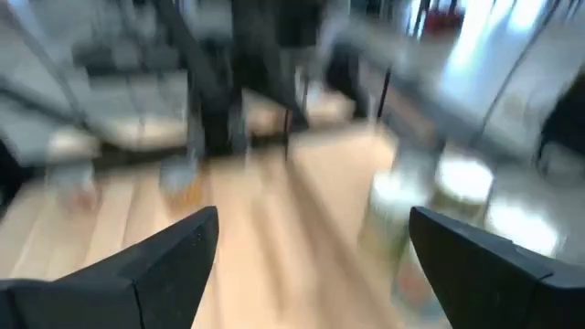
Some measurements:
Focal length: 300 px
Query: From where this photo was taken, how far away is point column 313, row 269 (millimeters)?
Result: About 420 millimeters
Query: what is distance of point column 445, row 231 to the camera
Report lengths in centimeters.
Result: About 8.5 centimeters
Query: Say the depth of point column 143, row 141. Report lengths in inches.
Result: About 25.9 inches
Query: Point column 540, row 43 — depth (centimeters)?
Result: About 365.1 centimeters
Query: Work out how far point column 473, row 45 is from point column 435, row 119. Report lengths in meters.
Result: About 2.135 meters
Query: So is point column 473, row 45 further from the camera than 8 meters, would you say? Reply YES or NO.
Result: NO
